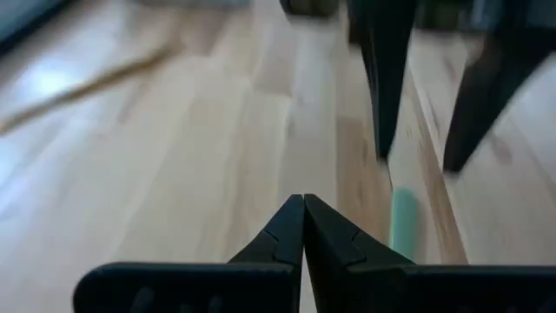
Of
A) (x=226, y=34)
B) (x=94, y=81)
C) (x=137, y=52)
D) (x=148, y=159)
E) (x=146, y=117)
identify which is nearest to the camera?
(x=148, y=159)

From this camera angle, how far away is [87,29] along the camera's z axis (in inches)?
12.42

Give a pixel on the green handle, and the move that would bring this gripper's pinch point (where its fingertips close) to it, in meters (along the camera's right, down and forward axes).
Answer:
(404, 221), offset (0.079, 0.025, 0.090)

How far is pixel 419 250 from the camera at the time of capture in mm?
187

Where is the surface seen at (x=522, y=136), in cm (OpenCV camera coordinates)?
(23.4, -2.1, 26.8)

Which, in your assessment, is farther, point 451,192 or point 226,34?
point 226,34

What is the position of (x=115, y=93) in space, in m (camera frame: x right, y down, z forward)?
(-0.150, -0.060, 0.256)

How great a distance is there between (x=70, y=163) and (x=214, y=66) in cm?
15.9

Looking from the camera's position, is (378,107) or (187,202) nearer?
(378,107)

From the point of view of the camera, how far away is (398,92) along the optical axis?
13.9 centimetres

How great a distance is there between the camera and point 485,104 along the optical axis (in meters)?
0.128

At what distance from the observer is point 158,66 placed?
0.285 metres

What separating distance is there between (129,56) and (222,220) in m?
0.216

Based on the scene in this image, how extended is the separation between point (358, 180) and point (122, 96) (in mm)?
220

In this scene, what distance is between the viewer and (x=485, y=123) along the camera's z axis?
0.426 ft

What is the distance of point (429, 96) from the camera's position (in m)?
0.294

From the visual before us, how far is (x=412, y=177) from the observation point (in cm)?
22.5

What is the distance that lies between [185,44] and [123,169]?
0.174 metres
